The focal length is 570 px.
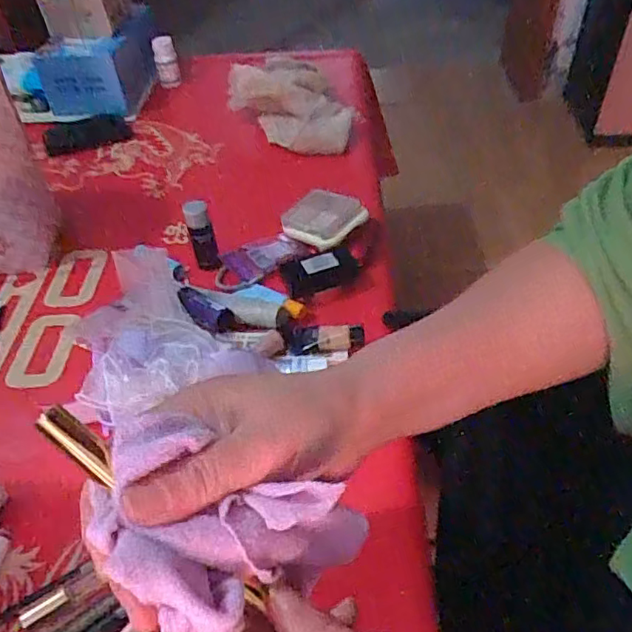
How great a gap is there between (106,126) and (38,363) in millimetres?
395

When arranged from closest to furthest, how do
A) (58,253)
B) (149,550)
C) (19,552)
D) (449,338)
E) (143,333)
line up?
1. (149,550)
2. (449,338)
3. (19,552)
4. (143,333)
5. (58,253)

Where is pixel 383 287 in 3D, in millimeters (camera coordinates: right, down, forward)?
(66, -27, 554)

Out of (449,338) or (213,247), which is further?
(213,247)

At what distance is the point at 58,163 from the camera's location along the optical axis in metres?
0.715

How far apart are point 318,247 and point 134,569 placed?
1.316ft

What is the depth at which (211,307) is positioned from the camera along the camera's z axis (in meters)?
0.493

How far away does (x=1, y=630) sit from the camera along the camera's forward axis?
34.3 cm

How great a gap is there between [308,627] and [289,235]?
15.64 inches

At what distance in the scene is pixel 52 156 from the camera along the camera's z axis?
27.97 inches

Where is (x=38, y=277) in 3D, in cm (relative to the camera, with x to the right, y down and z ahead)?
(-27.3, -3.7, 57.3)

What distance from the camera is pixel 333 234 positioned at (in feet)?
1.769

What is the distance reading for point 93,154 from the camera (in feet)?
2.354

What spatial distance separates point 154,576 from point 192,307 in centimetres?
30.8

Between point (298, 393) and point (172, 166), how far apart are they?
530mm

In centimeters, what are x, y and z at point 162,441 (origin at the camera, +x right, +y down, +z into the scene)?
(-6.0, 4.9, 22.3)

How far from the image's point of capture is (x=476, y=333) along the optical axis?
0.302m

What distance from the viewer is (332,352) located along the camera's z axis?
47.1 centimetres

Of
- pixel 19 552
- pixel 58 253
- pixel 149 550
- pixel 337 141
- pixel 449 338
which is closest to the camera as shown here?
pixel 149 550

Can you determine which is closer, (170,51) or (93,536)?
(93,536)

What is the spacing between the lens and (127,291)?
0.527 m

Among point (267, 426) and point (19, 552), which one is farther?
point (19, 552)

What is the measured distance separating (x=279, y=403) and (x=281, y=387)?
1.2 cm
